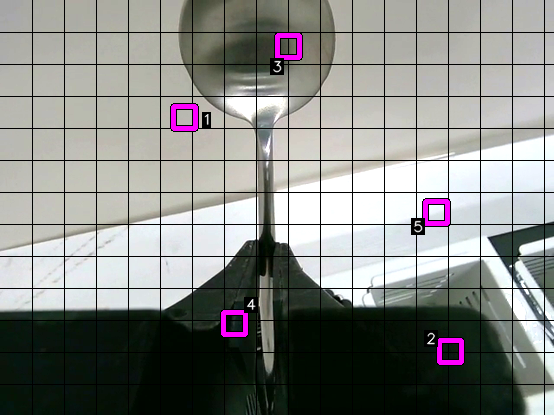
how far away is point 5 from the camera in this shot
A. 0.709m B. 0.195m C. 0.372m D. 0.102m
C. 0.372m
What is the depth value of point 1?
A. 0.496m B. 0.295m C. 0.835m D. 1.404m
B. 0.295m
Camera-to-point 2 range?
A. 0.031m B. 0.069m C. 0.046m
A. 0.031m
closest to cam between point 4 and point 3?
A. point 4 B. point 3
A. point 4
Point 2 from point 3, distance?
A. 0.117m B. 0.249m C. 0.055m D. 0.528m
A. 0.117m
